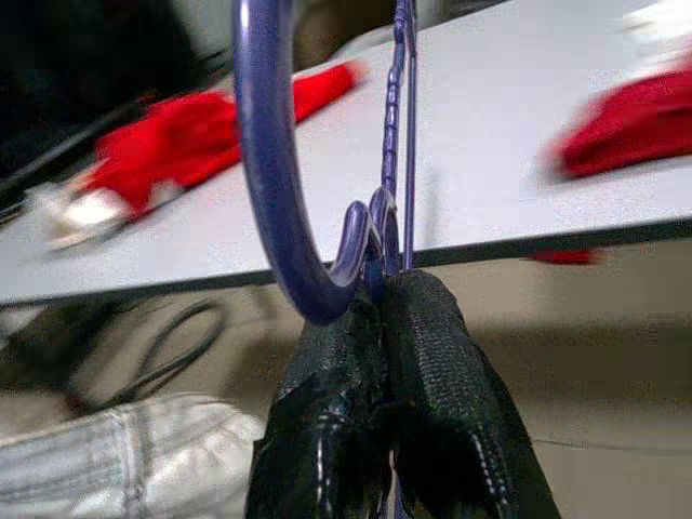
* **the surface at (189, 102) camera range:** 59.4 cm
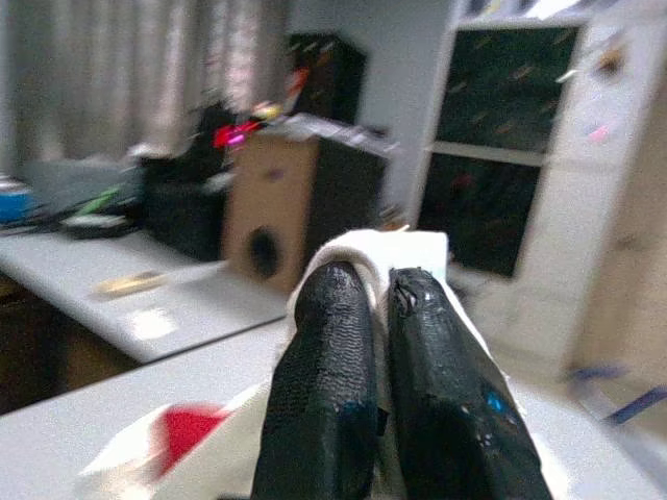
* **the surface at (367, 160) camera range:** 90.8 cm
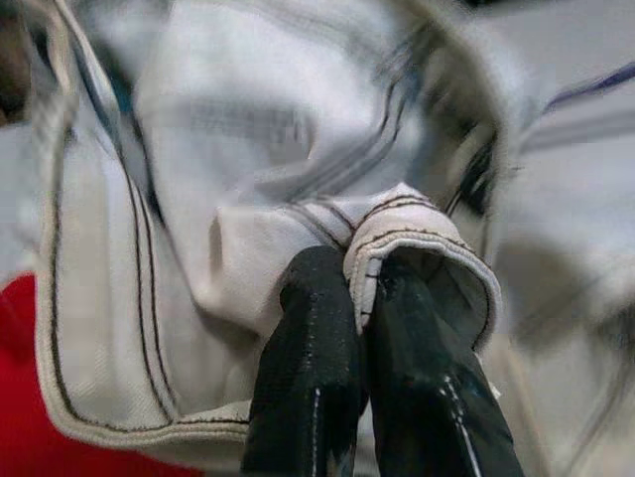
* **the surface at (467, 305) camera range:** 8.4 cm
